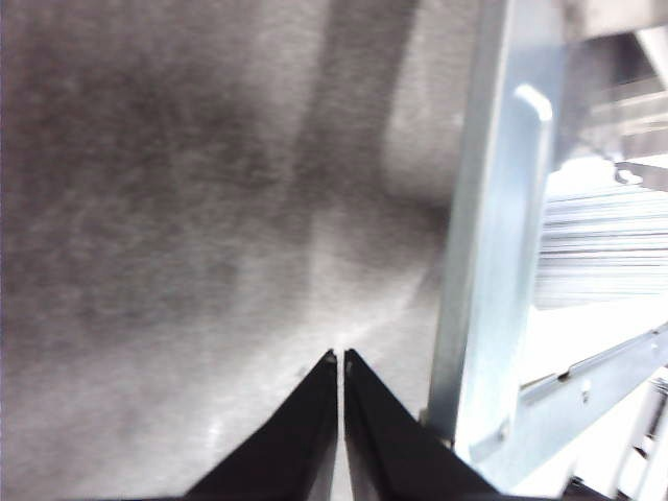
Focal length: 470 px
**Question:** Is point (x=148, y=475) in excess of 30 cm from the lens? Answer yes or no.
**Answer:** No

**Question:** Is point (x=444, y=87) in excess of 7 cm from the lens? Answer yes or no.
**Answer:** Yes

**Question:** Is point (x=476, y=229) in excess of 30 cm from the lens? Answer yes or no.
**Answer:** No

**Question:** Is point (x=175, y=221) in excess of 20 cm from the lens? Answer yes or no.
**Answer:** No

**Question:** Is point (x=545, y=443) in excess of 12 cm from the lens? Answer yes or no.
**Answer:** Yes

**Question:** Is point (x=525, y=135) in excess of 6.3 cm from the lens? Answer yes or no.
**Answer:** Yes

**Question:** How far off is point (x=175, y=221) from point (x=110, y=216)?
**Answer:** 1.5 cm

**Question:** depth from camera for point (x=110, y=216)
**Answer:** 10.0 cm

